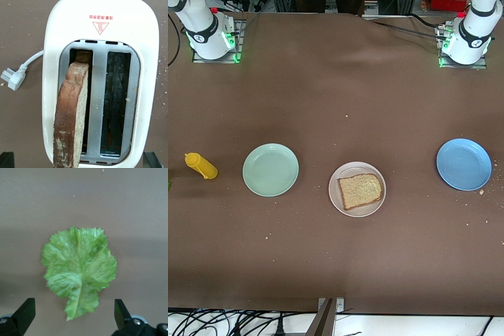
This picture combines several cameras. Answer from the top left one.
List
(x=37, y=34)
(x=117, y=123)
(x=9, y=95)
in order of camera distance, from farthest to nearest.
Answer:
(x=9, y=95)
(x=37, y=34)
(x=117, y=123)

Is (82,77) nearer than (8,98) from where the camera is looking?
Yes

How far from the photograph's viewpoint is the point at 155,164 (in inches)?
5.10

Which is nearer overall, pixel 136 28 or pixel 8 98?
pixel 136 28

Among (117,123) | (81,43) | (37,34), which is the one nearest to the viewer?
(81,43)

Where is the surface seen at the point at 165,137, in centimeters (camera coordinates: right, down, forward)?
(16.2, 10.5, 43.0)

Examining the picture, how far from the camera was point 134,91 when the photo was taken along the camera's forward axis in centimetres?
24.3

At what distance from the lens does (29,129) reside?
0.448m

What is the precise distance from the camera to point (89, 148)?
0.269m

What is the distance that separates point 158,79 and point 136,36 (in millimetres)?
198

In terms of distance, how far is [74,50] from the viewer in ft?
0.810

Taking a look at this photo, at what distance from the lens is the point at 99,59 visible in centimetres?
23.9

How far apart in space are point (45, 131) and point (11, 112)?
19.7 cm

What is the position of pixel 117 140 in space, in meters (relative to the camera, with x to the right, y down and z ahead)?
(0.043, 0.071, 0.277)

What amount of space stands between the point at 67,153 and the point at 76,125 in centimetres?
2.5

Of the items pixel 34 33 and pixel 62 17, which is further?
pixel 34 33

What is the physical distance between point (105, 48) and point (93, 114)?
0.078 metres

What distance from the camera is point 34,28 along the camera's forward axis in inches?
15.44

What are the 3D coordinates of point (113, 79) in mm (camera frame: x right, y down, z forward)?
(35, -6, 255)

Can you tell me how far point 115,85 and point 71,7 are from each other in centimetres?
10.2

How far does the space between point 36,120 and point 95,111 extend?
0.219m

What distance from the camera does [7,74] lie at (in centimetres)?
39.7

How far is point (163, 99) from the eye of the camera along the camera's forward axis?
16.11 inches
